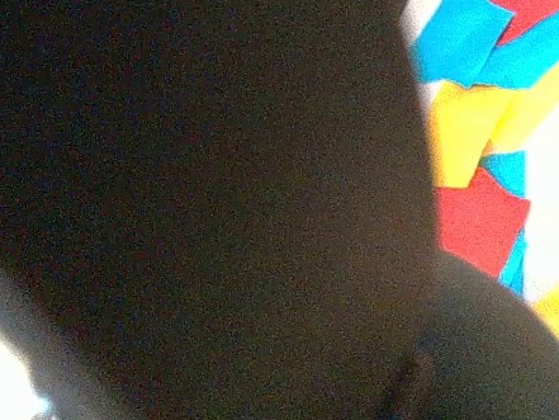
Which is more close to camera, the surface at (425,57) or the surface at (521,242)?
the surface at (521,242)
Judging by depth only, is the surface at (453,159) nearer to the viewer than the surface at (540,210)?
no
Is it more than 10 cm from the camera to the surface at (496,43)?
yes
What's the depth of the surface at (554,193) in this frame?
20.3 cm
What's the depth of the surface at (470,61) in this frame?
25.1 cm
